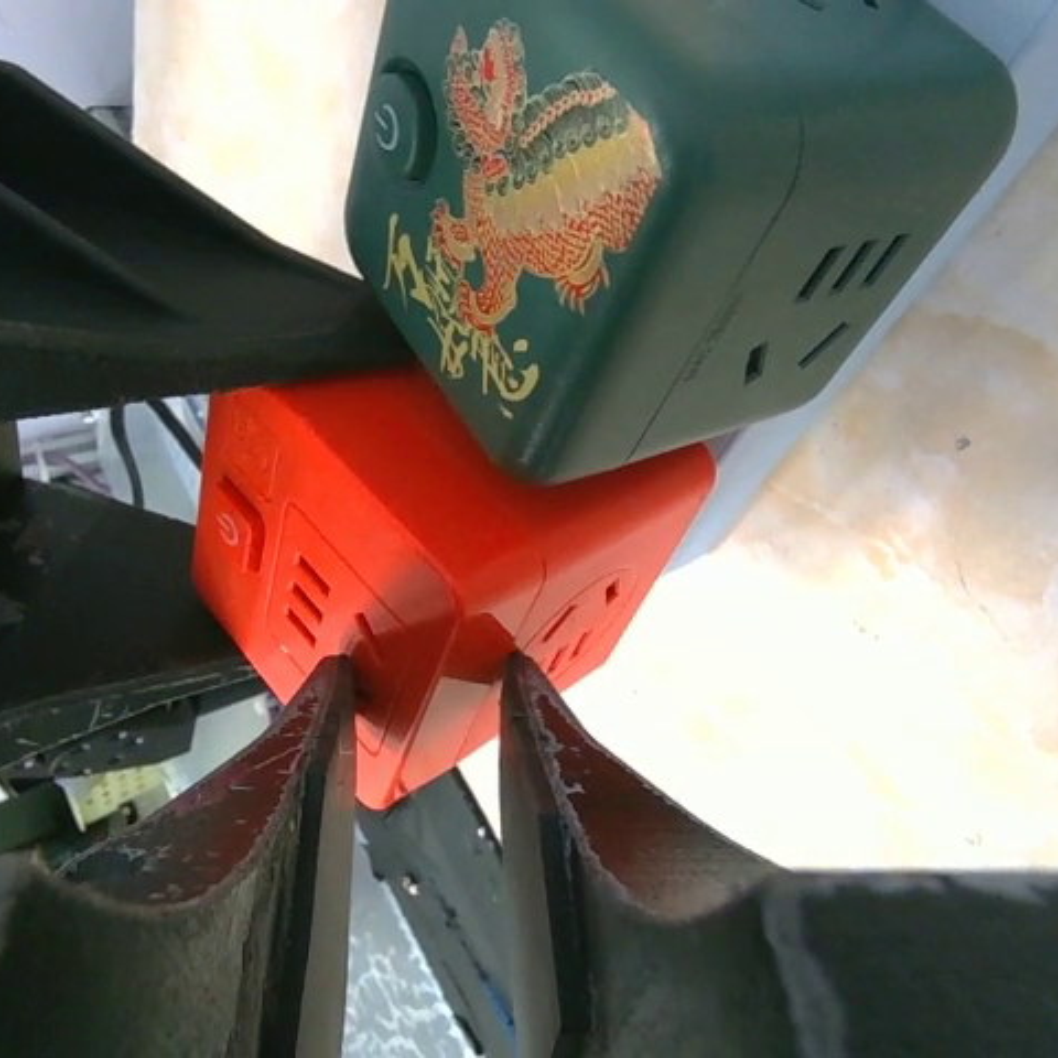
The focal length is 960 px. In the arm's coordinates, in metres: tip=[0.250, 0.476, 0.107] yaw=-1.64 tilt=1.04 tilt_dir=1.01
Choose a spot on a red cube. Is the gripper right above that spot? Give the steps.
Red cube: at (408, 554)
Spot straight below the gripper: (608, 605)
Offset right in the picture ≈ 0.007 m (measured parallel to the ground, though from here the point appears left of the landing spot)
Offset up in the picture ≈ 0.025 m
Picture right, in the arm's axes = (cos(yaw), sin(yaw)) = (cos(-1.64), sin(-1.64)) = (-0.069, -0.998)
Picture up, in the arm's axes = (-sin(yaw), cos(yaw)) = (0.998, -0.069)
Move = offset right × picture right + offset up × picture up = 0.007 × (-0.069, -0.998) + 0.025 × (0.998, -0.069) = (0.024, -0.009) m
Goal = tip + move = (0.250, 0.476) + (0.024, -0.009) = (0.274, 0.467) m
Distance to move = √(0.024² + (-0.009)²) = 0.026 m
Lined up (within 0.02 m)? 0.026 ≥ 0.02, so no
